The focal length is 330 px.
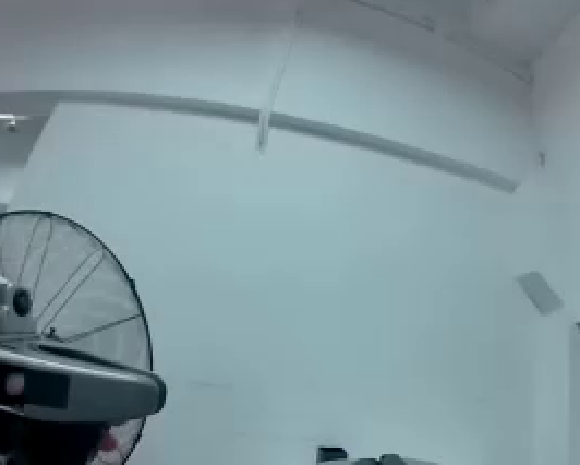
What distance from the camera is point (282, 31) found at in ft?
5.617

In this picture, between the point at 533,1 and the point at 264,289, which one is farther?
the point at 533,1

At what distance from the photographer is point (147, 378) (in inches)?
7.03

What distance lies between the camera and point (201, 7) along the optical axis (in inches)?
68.95

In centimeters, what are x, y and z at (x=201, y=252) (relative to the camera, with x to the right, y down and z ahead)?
(-34.0, 7.0, 129.7)

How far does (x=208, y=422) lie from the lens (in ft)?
3.518

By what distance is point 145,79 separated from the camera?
5.009 feet

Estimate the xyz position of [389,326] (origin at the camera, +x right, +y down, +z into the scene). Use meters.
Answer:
(0.385, 0.369, 1.228)

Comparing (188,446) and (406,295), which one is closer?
(188,446)

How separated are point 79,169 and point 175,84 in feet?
1.822

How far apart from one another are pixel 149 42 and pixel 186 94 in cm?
45.3

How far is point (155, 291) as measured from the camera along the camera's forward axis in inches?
48.57

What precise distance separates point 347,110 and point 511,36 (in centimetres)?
139.6

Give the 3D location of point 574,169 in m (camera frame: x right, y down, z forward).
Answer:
(1.433, -0.394, 1.322)

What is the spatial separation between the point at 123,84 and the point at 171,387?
133.5cm

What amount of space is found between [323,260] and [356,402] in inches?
22.37

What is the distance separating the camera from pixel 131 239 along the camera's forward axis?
1304mm

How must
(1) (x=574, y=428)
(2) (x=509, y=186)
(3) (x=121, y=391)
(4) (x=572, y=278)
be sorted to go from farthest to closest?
(2) (x=509, y=186)
(4) (x=572, y=278)
(1) (x=574, y=428)
(3) (x=121, y=391)

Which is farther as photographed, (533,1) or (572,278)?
(533,1)

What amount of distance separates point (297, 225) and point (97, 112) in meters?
1.100

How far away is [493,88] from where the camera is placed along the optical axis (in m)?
1.753

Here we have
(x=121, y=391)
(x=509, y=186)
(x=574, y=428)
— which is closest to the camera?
(x=121, y=391)

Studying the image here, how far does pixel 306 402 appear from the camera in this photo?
1110 mm
